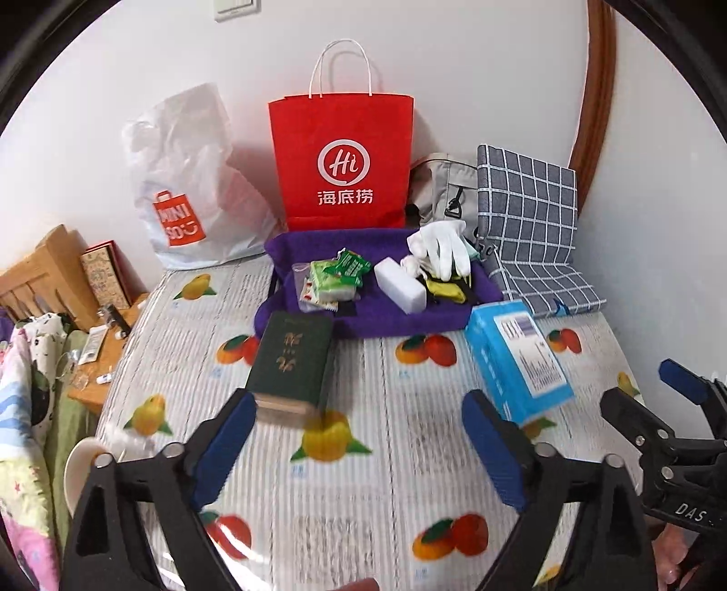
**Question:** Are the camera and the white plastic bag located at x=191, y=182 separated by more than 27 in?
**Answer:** No

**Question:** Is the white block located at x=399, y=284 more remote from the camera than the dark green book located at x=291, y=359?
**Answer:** Yes

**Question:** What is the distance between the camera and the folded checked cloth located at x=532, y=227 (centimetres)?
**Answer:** 44.2 cm

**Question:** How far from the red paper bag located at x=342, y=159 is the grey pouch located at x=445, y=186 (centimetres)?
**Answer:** 19.9 cm

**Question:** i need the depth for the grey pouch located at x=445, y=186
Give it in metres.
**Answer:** 0.469 m

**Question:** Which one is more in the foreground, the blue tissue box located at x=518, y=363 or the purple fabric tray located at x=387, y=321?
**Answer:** The blue tissue box

